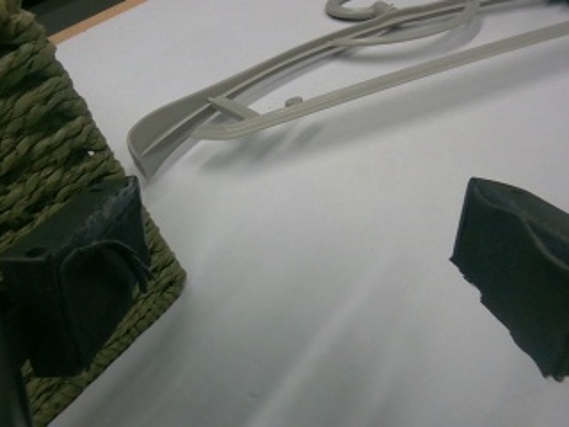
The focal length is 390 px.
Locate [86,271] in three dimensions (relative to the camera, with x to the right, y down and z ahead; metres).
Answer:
(-0.037, 0.011, 0.071)

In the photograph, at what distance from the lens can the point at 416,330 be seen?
0.455 feet

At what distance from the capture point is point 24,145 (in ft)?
0.31

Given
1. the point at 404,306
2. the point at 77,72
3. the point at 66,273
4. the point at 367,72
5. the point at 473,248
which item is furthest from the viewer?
the point at 77,72

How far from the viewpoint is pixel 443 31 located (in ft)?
0.95

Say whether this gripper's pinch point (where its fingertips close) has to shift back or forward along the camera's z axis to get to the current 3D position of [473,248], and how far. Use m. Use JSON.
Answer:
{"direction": "back", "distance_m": 0.024}

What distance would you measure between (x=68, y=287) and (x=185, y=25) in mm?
370

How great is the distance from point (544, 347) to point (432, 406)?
0.197 ft

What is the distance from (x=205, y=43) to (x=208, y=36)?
1.4 centimetres

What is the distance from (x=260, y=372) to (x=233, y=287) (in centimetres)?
3.8

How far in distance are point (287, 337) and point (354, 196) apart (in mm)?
77

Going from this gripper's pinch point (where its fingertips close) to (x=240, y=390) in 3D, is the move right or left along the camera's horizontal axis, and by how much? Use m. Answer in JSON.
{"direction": "left", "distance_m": 0.023}

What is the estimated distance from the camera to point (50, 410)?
0.411 ft

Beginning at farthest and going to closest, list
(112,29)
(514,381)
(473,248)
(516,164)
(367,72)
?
(112,29), (367,72), (516,164), (514,381), (473,248)

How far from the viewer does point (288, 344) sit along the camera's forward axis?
14.1 cm

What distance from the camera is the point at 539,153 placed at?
0.626 feet

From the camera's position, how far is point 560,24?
27.1 centimetres

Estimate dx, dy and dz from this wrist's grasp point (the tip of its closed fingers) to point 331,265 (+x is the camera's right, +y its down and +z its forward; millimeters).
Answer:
(12, 15, 49)

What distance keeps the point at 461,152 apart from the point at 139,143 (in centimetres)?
18.3

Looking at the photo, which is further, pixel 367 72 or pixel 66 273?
pixel 367 72

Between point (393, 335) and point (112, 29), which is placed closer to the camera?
point (393, 335)

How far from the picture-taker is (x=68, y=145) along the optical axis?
0.10 meters

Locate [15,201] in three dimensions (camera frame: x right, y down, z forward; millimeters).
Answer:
(-70, -3, 97)

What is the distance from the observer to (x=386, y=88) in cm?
23.6

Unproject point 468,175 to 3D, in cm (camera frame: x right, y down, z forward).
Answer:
(8.8, -1.8, 18.7)

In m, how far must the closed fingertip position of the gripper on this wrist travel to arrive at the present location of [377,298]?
0.05

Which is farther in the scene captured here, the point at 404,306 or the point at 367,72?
the point at 367,72
